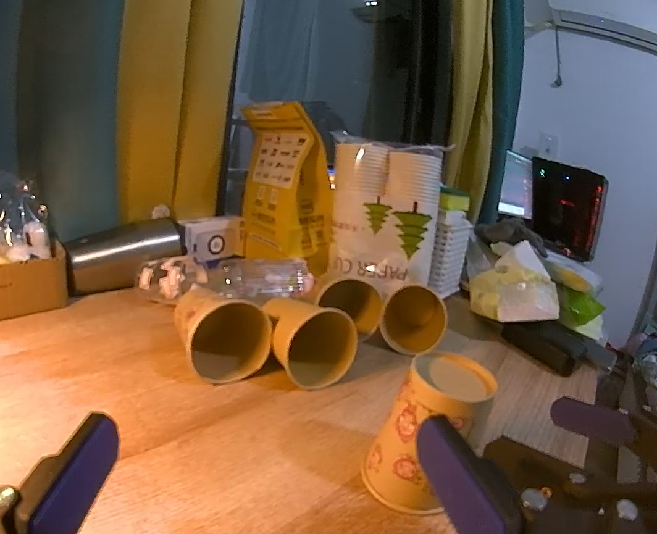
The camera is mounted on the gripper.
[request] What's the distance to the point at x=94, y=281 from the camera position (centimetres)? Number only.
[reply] 40.8
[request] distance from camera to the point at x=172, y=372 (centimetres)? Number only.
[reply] 29.6
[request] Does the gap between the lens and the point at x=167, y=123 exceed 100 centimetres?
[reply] no
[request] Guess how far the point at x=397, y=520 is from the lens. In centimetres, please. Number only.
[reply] 18.6
